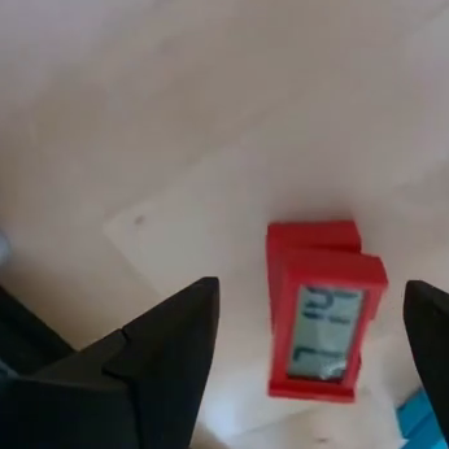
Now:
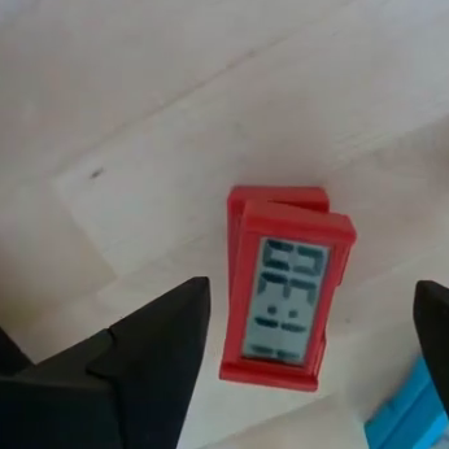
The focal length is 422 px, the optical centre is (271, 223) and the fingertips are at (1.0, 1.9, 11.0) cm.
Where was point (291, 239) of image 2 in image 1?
[327, 286]
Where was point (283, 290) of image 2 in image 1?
[321, 325]
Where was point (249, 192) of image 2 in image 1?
[285, 232]
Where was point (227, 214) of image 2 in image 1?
[266, 251]
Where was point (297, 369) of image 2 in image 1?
[336, 385]
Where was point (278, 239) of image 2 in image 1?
[316, 286]
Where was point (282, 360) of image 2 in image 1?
[322, 378]
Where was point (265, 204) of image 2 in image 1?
[302, 252]
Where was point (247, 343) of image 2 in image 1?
[291, 367]
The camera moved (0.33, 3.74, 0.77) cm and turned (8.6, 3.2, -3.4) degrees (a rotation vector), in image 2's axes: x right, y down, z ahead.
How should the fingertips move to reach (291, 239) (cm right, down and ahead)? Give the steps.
Match in image 1: (327, 286)
Lens distortion: small
Corrected for the turn = (327, 286) rotated by (-8.6, -3.2, 3.4) degrees = (299, 355)
Disparity in y = 355 - 239 = 116 px
Pixels from centre = 355 - 223 = 132 px
Depth = (focal length * move down - pixels from centre * move ahead) / disparity = (422 * 3.74 - 132 * 0.77) / 116 = (1578.28 - 101.64) / 116 = 1476.64 / 116 = 12.7 cm
Right of the camera = (x - centre x) * depth / focal length = (291 - 271) * 12.7 / 422 = 0.6 cm
Down from the camera = (y - centre y) * depth / focal length = (239 - 223) * 12.7 / 422 = 0.5 cm
From the fingertips = (right, down, depth) - fingertips = (0.6, 0.5, 12.7) - (1.0, 1.9, 11.0) = (-0.4, -1.4, 1.7) cm
Between the fingers? no
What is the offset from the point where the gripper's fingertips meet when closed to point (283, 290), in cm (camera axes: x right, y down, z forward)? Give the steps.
Match in image 1: (321, 325)
Lens distortion: small
Corrected for the turn = (321, 325) rotated by (-8.6, -3.2, 3.4) degrees = (291, 397)
Disparity in y = 397 - 290 = 107 px
Pixels from centre = 397 - 223 = 174 px
Depth = (focal length * move down - pixels from centre * move ahead) / disparity = (422 * 3.74 - 174 * 0.77) / 107 = (1578.28 - 133.98) / 107 = 1444.3 / 107 = 13.5 cm
Right of the camera = (x - centre x) * depth / focal length = (283 - 271) * 13.5 / 422 = 0.4 cm
Down from the camera = (y - centre y) * depth / focal length = (290 - 223) * 13.5 / 422 = 2.1 cm
From the fingertips = (right, down, depth) - fingertips = (0.4, 2.1, 13.5) - (1.0, 1.9, 11.0) = (-0.6, 0.2, 2.5) cm
Between the fingers? no
